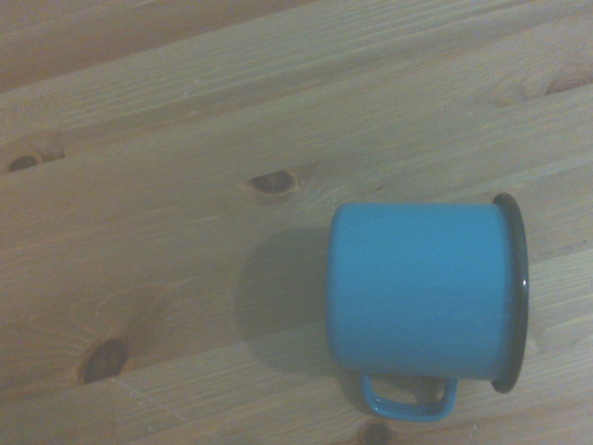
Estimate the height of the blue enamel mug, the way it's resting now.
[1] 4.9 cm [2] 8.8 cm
[2] 8.8 cm

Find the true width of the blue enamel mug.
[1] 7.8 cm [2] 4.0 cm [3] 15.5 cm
[1] 7.8 cm

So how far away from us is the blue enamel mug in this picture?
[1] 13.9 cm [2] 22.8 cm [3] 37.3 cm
[2] 22.8 cm

